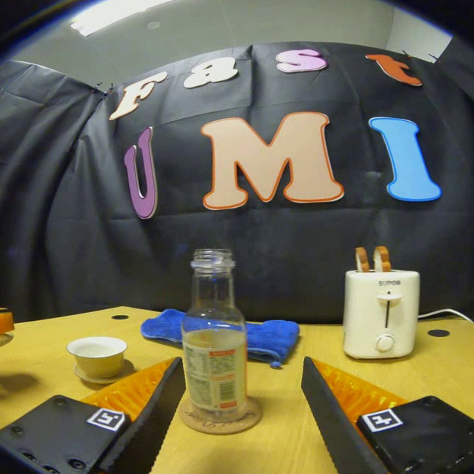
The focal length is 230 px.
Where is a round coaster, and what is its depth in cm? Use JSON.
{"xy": [214, 428], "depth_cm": 19.7}
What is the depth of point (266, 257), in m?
0.636
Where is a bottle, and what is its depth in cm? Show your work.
Position in the image: (214, 320)
Endpoints: (182, 335), (246, 335)
Apparent size = 246 - 182 = 64 px
Actual size ~ 6.2 cm
Distance = focal length * actual size / apparent size = 230 * 6.2 / 64 = 22.3 cm
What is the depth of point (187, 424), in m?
0.202
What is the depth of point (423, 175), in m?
0.475
